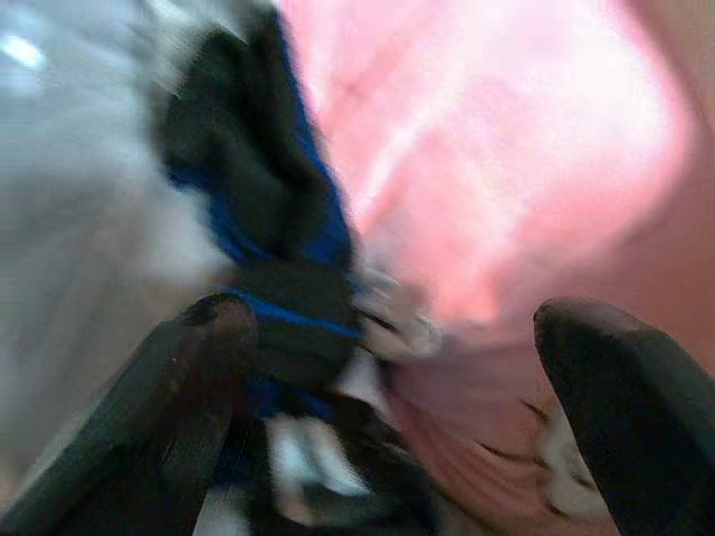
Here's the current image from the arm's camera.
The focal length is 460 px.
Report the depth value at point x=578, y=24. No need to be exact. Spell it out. One hundred forty-one millimetres
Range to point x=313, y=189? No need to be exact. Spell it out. One hundred thirty-one millimetres
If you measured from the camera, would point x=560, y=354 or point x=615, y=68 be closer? Point x=560, y=354
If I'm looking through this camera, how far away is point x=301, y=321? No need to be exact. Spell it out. One hundred twenty-five millimetres
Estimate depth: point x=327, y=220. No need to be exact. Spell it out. One hundred thirty-three millimetres
